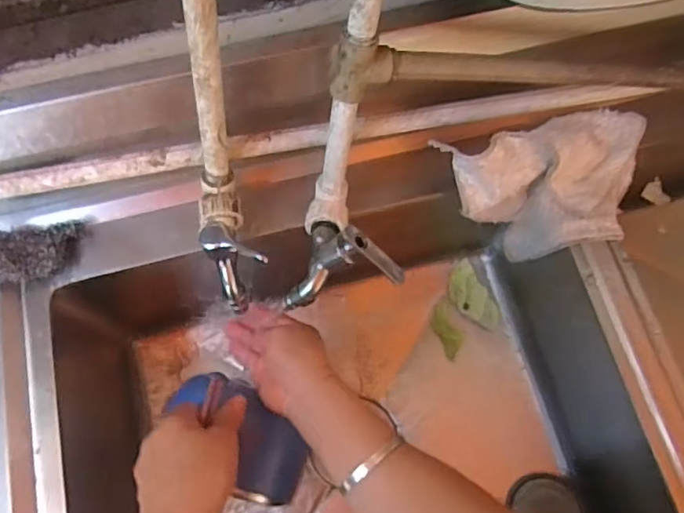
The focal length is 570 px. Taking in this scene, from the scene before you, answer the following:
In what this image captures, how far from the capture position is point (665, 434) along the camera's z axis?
0.501 metres

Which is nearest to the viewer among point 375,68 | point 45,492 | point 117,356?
point 375,68

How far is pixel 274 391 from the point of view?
0.495 meters

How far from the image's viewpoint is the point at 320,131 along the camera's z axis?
526 mm

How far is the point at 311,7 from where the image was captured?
1.727 ft

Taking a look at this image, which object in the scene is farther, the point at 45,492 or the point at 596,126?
the point at 596,126

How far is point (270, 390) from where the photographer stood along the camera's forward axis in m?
0.500

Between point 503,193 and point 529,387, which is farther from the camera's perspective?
point 529,387

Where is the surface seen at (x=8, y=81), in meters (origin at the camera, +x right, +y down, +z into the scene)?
(-0.289, -0.152, 0.500)

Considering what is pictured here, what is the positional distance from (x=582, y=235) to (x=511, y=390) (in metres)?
0.255

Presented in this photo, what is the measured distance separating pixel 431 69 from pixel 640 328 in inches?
12.24

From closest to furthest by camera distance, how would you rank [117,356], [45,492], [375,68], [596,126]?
[375,68]
[45,492]
[596,126]
[117,356]

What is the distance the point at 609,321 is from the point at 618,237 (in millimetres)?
85

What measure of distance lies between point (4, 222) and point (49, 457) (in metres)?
0.234

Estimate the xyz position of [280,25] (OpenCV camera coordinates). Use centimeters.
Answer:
(-5.6, -21.0, 52.4)

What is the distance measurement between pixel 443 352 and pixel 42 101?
1.740 ft

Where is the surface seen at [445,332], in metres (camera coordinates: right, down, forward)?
(0.135, 0.099, 0.747)

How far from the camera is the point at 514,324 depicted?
2.462 ft

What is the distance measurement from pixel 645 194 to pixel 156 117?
0.582m

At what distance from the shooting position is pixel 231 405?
18.58 inches

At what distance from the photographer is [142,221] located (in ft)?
1.863

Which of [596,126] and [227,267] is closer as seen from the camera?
[227,267]

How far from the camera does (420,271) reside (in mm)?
770
